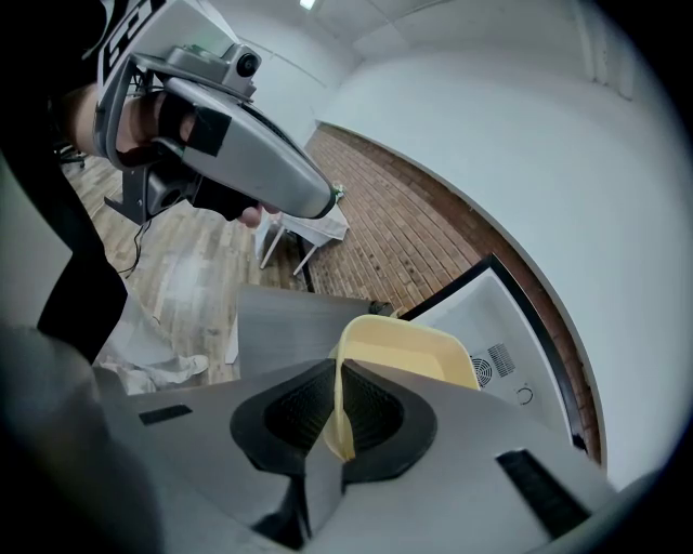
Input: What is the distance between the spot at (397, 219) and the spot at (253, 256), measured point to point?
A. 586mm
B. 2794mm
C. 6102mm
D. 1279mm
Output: D. 1279mm
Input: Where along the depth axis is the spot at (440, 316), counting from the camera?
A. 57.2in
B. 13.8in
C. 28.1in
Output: B. 13.8in
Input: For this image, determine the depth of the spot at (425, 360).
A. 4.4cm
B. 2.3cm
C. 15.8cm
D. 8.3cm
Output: C. 15.8cm
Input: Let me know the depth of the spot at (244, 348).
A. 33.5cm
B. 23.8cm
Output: A. 33.5cm
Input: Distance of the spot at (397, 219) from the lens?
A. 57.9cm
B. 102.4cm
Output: B. 102.4cm
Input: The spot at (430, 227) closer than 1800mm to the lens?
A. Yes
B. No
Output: A. Yes
